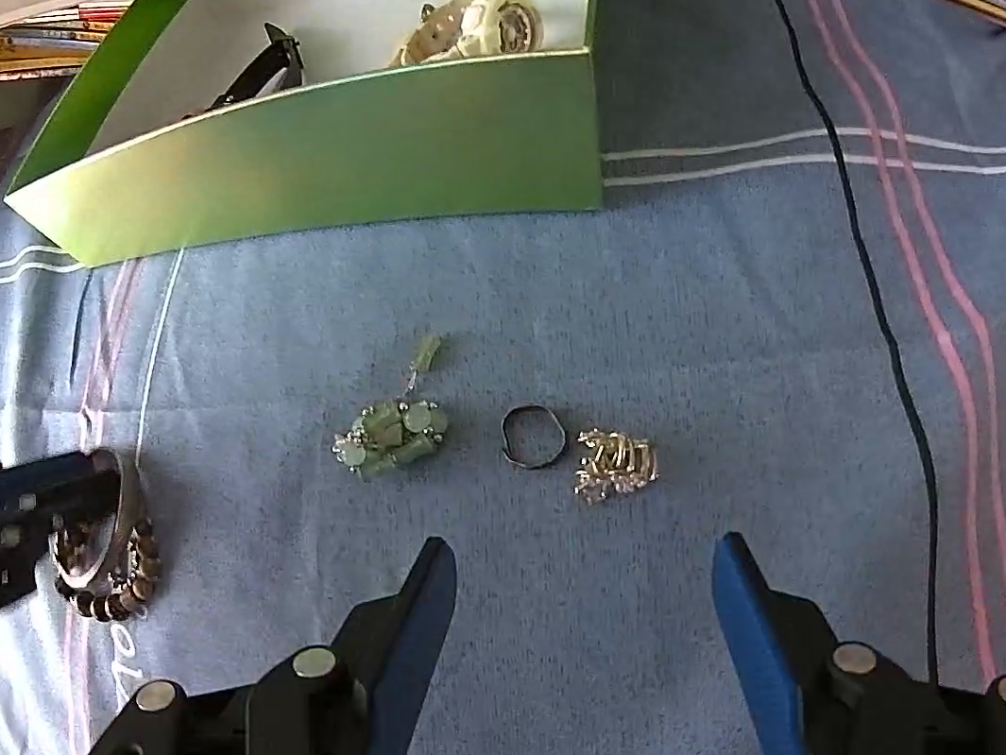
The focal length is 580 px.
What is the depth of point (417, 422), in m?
0.167
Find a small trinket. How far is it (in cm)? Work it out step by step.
Location: (620, 462)
Edge pixels: (579, 465), (657, 471)
Size in the image = √((657 − 579)² + (471 − 465)²) = 78 px
Actual size ≈ 2.2 cm
Distance from the camera = focal length × actual size ÷ size in the image = 580 × 2.2 ÷ 78 = 16.4 cm
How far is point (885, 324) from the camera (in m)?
0.181
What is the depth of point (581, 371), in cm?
18.3
